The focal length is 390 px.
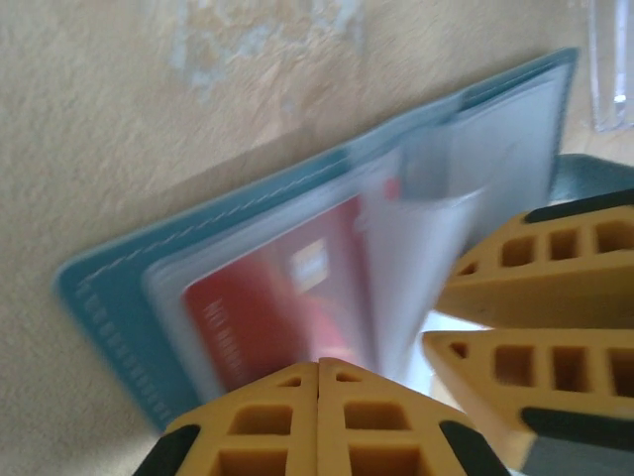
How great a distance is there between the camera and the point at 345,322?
0.104 meters

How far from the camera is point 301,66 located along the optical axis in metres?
0.075

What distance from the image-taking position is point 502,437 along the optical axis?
8.9 cm

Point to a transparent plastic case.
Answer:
(611, 70)

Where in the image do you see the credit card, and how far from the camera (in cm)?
(260,309), 8.6 cm

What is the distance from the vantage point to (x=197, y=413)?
6.8 cm

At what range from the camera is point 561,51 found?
12.9 centimetres

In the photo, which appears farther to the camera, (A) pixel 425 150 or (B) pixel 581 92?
(B) pixel 581 92

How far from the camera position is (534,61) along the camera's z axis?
0.121 metres

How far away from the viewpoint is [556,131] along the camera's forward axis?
0.144m

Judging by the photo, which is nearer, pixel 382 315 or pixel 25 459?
pixel 25 459

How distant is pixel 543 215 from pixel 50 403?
132mm

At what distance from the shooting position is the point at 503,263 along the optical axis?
12.2cm

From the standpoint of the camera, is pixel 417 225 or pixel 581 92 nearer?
pixel 417 225

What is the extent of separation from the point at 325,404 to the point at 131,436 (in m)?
0.045

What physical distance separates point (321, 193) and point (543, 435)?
0.229 ft

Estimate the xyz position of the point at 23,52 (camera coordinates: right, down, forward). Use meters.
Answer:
(-0.038, -0.024, 0.050)

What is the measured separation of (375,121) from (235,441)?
0.072 metres

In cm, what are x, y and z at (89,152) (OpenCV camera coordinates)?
(-3.4, -1.3, 5.8)
